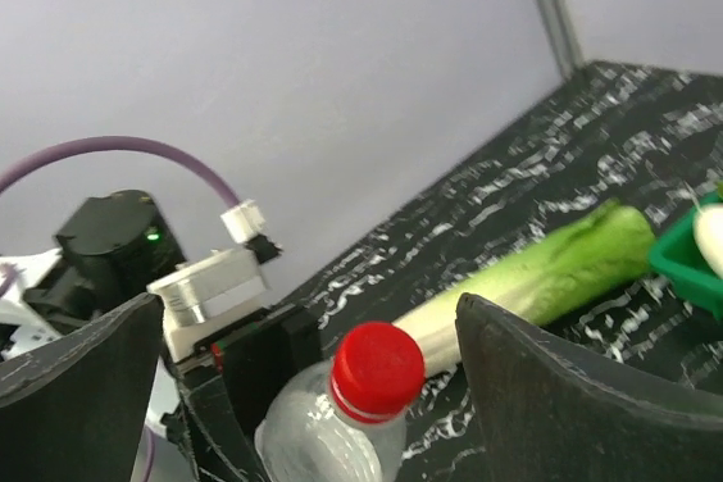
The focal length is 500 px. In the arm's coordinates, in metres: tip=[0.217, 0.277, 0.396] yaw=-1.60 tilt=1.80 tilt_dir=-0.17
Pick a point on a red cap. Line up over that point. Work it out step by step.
Red cap: pixel (376, 369)
Going straight down, the gripper lands at: (391, 405)
Gap right in the image ~ 0.000 m
Gap up in the image ~ 0.010 m
Image right, in the arm's axes = (cos(yaw), sin(yaw)) = (cos(-1.60), sin(-1.60)) = (-0.029, -1.000)
Image up, in the arm's axes = (-sin(yaw), cos(yaw)) = (1.000, -0.029)
Move = gap right * image right + gap up * image up = 0.000 * (-0.029, -1.000) + 0.010 * (1.000, -0.029) = (0.010, 0.000) m
Goal = tip + move = (0.217, 0.277) + (0.010, 0.000) = (0.227, 0.277) m
Distance to move = sqrt(0.010**2 + 0.000**2) = 0.010 m
Lined up before moving (within 0.02 m)? 0.010 < 0.02, so yes
